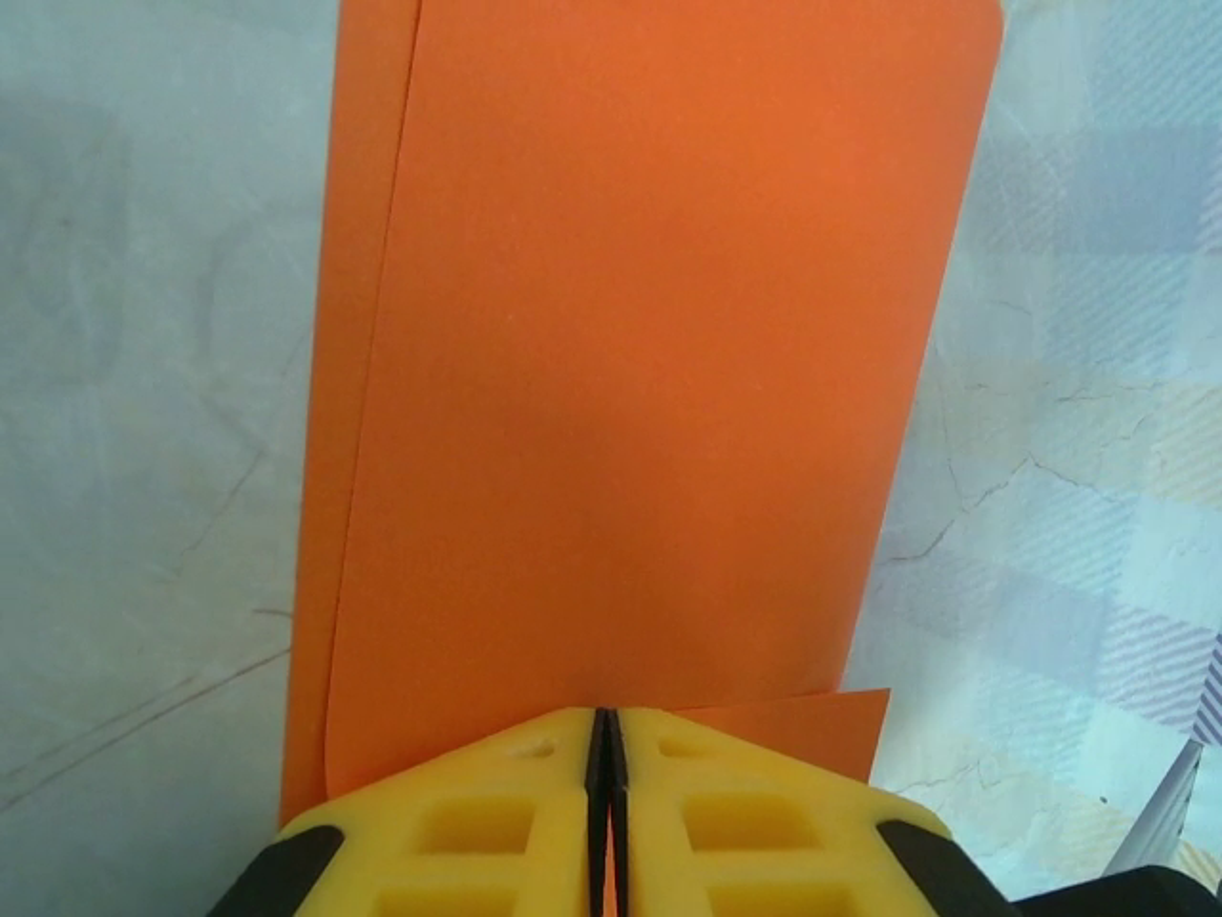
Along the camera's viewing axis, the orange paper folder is 8.4 cm out.
